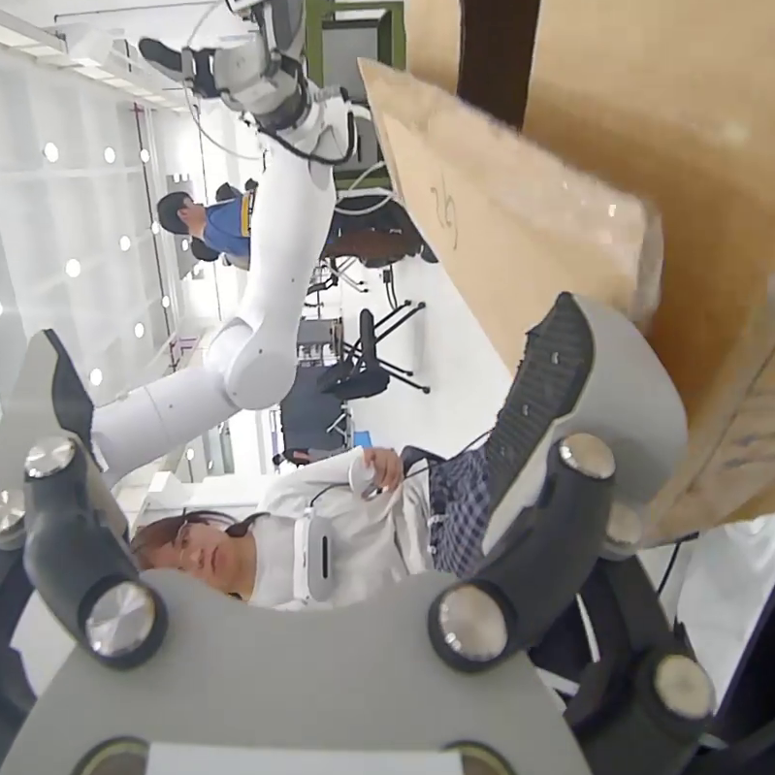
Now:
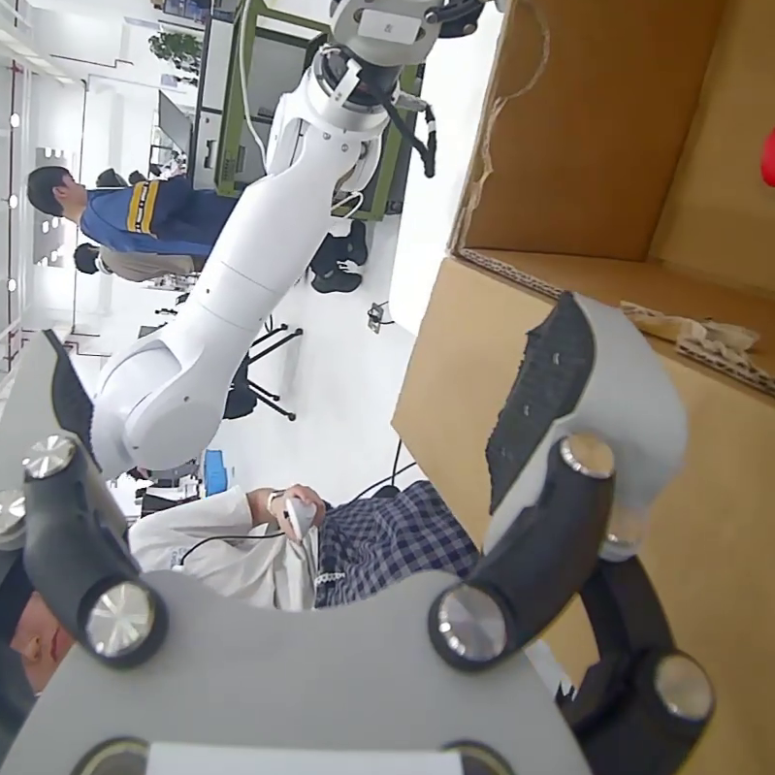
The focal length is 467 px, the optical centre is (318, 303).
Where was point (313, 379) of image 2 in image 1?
[441, 352]
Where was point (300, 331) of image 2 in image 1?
[422, 305]
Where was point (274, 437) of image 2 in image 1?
[410, 411]
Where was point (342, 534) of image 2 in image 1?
[449, 481]
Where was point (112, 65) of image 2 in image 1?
hidden
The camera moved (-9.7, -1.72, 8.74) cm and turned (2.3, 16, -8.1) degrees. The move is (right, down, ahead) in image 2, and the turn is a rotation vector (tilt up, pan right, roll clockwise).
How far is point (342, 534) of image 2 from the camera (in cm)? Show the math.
Match in image 1: (449, 481)
Lens distortion: small
Without the rotation = (449, 481) rotated by (-2.3, -16, 8.1) degrees = (290, 504)
Parallax in x = 290 - 342 = -52 px
Pixels from centre = 290 - 318 = -28 px
Depth = (focal length · move right - pixels from centre · move ahead) / parallax = (467 · (-9.7) - (-28) · 8.74) / (-52) = (-4529.9 - (-244.72)) / (-52) = -4285.18 / (-52) = 82.4 cm
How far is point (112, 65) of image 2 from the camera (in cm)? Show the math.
Match in image 1: hidden, so can't triangulate
Estimated depth ≈ 543.7 cm
